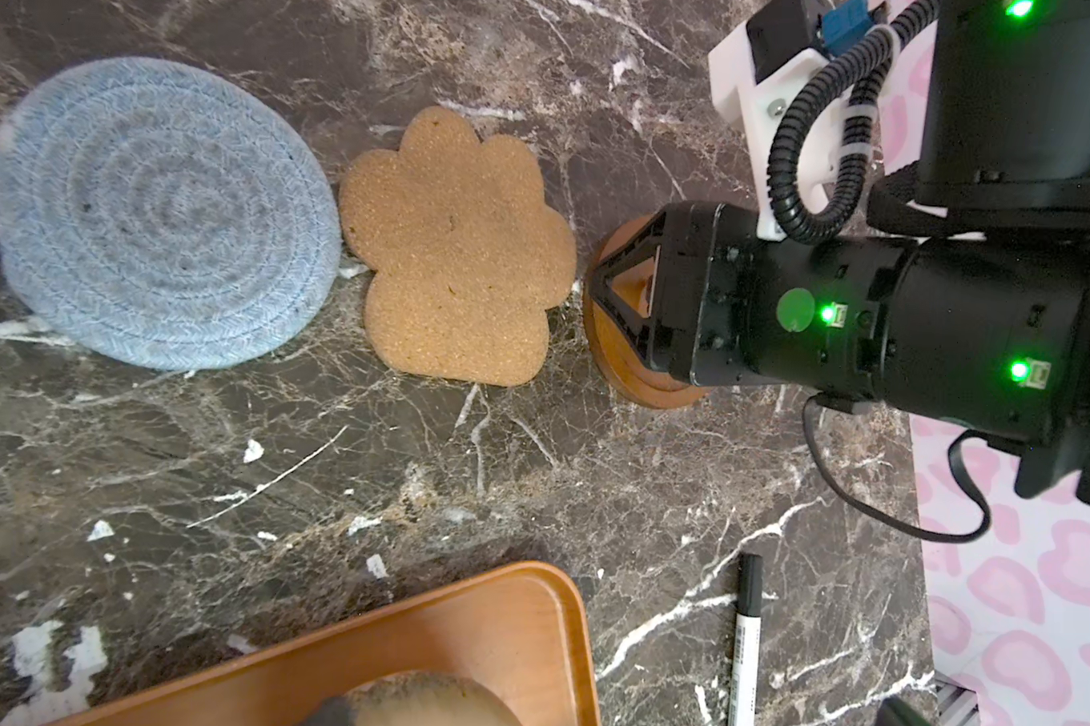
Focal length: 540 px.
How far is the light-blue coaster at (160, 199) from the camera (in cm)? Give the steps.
Real size ≈ 10.8 cm
Opposite edges: (93, 349), (227, 81)
Size in pixels = √((227 − 93)² + (349 − 81)²) = 300 px
Distance = focal length × real size ÷ size in pixels = 540 × 10.8 ÷ 300 = 19.4 cm
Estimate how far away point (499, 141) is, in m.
0.27
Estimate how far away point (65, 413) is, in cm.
18.8
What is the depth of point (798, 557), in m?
0.41
